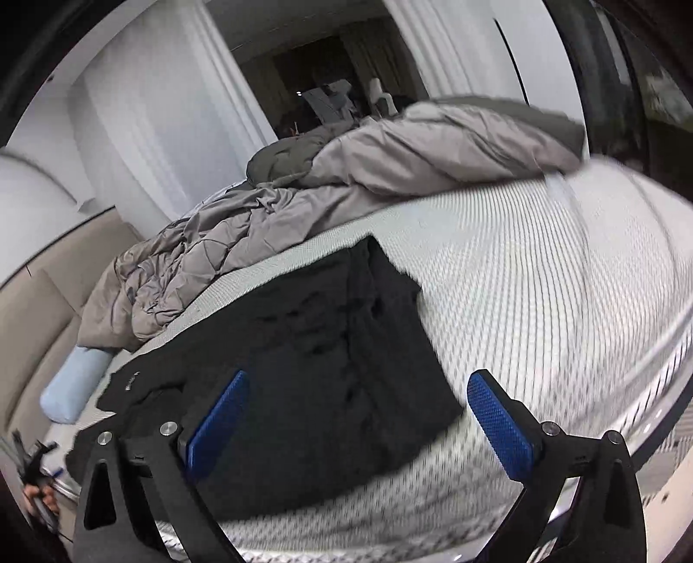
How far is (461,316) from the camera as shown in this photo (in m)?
0.241

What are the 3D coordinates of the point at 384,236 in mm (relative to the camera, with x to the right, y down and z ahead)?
(47, -110, 460)

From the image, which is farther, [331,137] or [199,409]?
[331,137]

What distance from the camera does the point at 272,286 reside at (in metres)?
0.456

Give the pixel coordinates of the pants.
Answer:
[320, 372]

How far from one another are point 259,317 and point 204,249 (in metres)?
0.483

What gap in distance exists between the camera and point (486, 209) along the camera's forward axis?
1.227 ft

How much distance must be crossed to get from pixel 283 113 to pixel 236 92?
1.901 m

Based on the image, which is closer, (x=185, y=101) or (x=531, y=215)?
(x=531, y=215)

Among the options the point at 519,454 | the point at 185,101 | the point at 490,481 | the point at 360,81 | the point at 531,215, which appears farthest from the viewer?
the point at 360,81

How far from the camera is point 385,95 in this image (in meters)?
1.785

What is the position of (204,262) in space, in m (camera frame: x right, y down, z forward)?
(-0.462, -0.109, 0.698)

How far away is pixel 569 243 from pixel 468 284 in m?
0.140

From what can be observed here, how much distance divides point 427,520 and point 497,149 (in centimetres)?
51.7

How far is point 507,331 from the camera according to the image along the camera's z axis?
0.663ft

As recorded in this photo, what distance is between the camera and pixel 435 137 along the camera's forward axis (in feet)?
1.378

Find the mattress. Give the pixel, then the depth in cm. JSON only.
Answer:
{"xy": [541, 282], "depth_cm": 22.0}

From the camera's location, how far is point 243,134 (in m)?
1.335

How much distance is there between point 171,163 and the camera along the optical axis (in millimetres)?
1329
